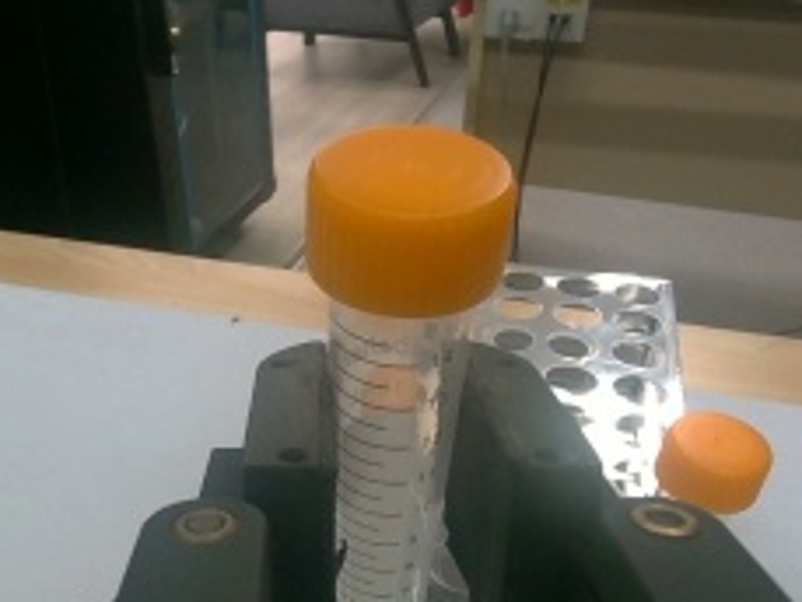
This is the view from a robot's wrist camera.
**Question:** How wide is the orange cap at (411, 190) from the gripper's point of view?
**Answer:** 1.7 cm.

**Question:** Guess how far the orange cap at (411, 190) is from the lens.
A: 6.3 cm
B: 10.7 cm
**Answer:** A: 6.3 cm

